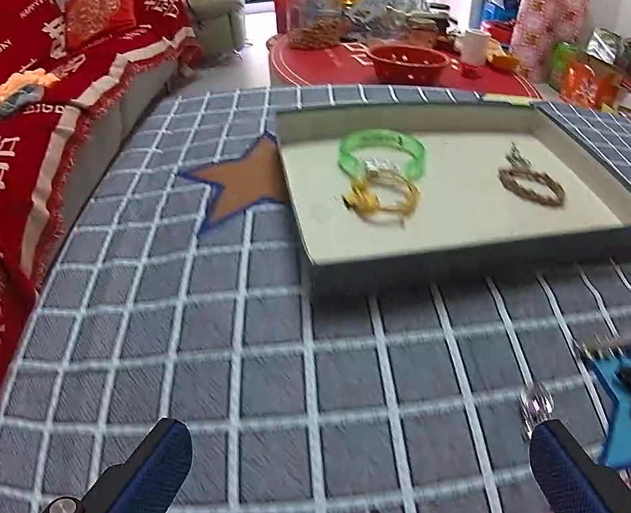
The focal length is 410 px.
Which is closer to the camera if you compare the point at [429, 398] and the point at [154, 38]? -> The point at [429, 398]
At what distance from the camera does the point at [91, 53] appear, in m? -> 1.306 meters
What is the distance between the camera and the point at [233, 41], in m? -> 2.231 meters
